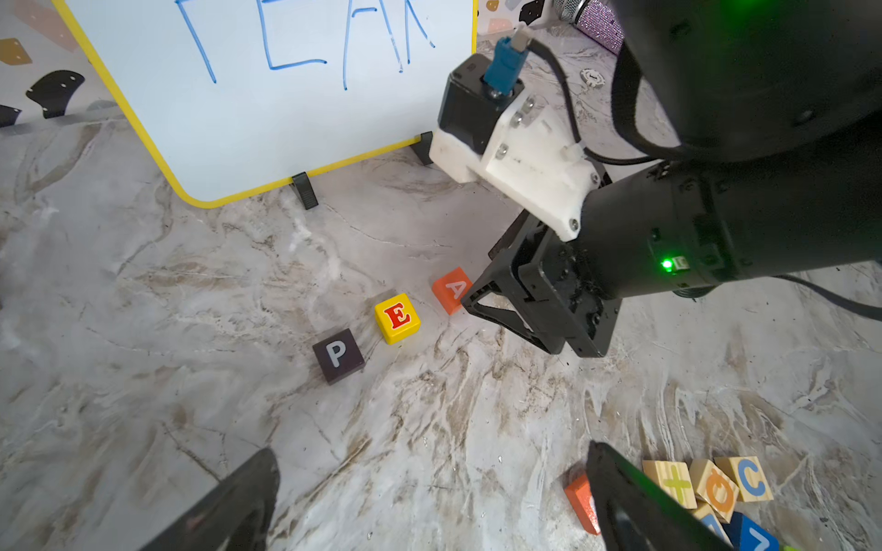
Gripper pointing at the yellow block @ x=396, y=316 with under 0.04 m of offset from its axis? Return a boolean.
False
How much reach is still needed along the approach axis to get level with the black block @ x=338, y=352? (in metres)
0.125 m.
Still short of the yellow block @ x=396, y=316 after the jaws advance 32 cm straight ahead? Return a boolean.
False
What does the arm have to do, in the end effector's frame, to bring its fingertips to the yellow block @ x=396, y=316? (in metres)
Left 0.032 m, down 0.045 m and forward 0.150 m.
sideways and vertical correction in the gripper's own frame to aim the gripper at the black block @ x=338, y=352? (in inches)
Left 2.9 in and down 2.3 in.
